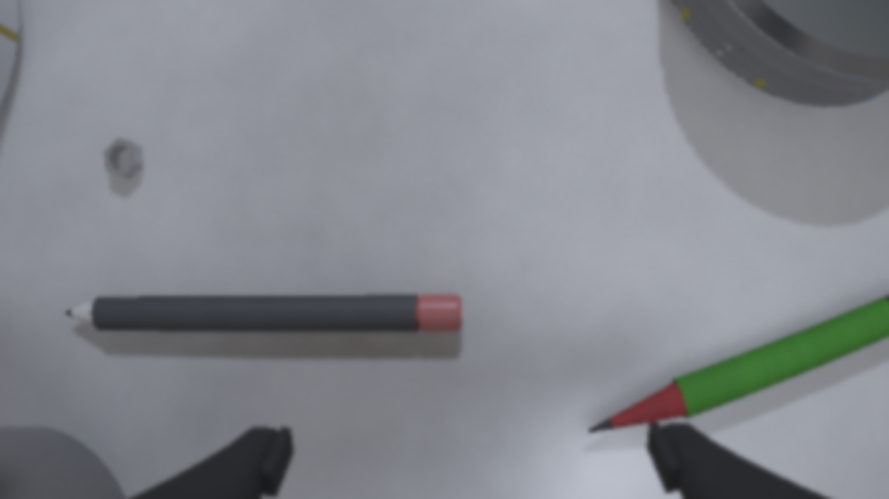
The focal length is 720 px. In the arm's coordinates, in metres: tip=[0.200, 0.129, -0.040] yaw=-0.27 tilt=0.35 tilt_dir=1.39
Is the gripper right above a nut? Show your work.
Nut: at (115, 156)
Where the gripper would land: (476, 398)
Offset right in the picture ≈ -0.097 m
Offset up in the picture ≈ 0.063 m
Picture right, in the arm's axes = (cos(yaw), sin(yaw)) = (cos(-0.27), sin(-0.27)) = (0.964, -0.267)
Picture up, in the arm's axes = (-sin(yaw), cos(yaw)) = (0.267, 0.964)
Move = offset right · picture right + offset up · picture up = -0.097 · (0.964, -0.267) + 0.063 · (0.267, 0.964) = (-0.077, 0.087) m
Target = tip + move = (0.200, 0.129) + (-0.077, 0.087) = (0.123, 0.216) m
Distance to move = √((-0.077)² + 0.087²) = 0.116 m
Lined up (within 0.02 m)? 0.116 ≥ 0.02, so no
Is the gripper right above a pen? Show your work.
Pen: at (276, 314)
Where the gripper would land: (476, 398)
Offset right in the picture ≈ -0.047 m
Offset up in the picture ≈ 0.021 m
Picture right, in the arm's axes = (cos(yaw), sin(yaw)) = (cos(-0.27), sin(-0.27)) = (0.964, -0.267)
Picture up, in the arm's axes = (-sin(yaw), cos(yaw)) = (0.267, 0.964)
Move = offset right · picture right + offset up · picture up = -0.047 · (0.964, -0.267) + 0.021 · (0.267, 0.964) = (-0.040, 0.033) m
Target = tip + move = (0.200, 0.129) + (-0.040, 0.033) = (0.160, 0.162) m
Distance to move = √((-0.040)² + 0.033²) = 0.052 m
Lined up (within 0.02 m)? 0.052 ≥ 0.02, so no
